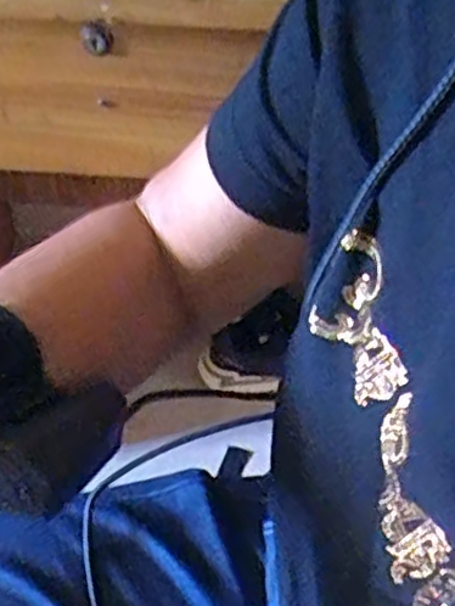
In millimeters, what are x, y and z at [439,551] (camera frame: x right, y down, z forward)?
(68, 80, 238)

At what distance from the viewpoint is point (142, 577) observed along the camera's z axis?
1.508ft

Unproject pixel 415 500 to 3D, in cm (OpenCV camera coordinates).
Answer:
(6.2, 6.5, 24.3)

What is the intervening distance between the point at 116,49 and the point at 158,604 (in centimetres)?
37.1

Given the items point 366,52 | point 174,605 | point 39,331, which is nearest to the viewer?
point 366,52

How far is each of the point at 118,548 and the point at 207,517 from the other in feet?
0.197

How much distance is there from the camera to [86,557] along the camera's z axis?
0.459 meters

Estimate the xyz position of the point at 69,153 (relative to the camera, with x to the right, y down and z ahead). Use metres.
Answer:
(-0.124, -0.117, 0.587)

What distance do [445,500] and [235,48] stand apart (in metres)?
0.364

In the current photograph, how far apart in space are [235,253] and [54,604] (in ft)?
0.802

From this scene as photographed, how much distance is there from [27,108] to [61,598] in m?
0.349

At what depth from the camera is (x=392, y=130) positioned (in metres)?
0.272

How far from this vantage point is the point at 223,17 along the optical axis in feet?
1.592

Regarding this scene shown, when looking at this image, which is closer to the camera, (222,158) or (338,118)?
(338,118)

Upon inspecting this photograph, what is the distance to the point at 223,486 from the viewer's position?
51.4 cm

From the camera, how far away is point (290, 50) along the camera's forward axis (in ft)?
1.012

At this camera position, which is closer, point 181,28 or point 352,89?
point 352,89

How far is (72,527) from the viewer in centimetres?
46.8

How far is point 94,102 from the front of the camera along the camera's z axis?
55.5cm

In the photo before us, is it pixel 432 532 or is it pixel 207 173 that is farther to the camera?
pixel 207 173

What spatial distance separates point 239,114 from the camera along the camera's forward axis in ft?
1.099

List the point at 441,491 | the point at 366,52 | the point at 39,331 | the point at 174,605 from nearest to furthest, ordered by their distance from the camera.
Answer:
the point at 441,491 < the point at 366,52 < the point at 39,331 < the point at 174,605

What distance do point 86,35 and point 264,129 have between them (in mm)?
248
